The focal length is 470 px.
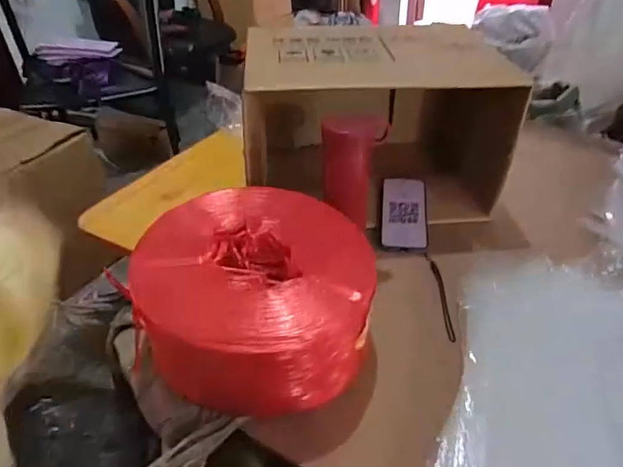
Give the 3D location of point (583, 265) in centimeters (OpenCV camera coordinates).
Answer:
(40.4, 4.7, 67.9)

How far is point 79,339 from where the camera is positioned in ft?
2.546

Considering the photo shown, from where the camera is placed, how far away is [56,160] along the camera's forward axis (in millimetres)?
1568

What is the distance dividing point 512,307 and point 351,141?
0.314 meters

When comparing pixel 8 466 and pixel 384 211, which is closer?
pixel 8 466

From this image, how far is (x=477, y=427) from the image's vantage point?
478 millimetres

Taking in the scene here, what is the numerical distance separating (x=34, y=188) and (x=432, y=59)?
1325 millimetres

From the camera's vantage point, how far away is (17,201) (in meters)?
1.492

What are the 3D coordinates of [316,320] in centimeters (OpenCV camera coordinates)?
(0.7, 9.3, 51.0)

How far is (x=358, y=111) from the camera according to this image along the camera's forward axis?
3.327 ft

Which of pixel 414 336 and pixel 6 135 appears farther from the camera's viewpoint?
pixel 6 135

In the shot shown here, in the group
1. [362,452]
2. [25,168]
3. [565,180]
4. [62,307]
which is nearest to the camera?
[362,452]

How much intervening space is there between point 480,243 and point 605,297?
0.221 metres

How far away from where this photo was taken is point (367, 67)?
0.709m

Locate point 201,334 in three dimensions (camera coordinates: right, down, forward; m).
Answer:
(-0.108, 0.101, 0.480)

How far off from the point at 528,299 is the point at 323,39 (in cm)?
52.9

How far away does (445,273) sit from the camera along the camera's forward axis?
68.7cm

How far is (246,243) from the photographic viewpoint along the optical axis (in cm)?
59.4

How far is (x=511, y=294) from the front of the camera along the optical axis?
62.5cm

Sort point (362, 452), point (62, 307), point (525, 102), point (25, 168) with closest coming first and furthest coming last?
1. point (362, 452)
2. point (525, 102)
3. point (62, 307)
4. point (25, 168)

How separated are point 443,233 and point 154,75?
1.806 metres

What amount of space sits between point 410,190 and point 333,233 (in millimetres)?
295

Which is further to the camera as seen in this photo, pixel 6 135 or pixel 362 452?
pixel 6 135
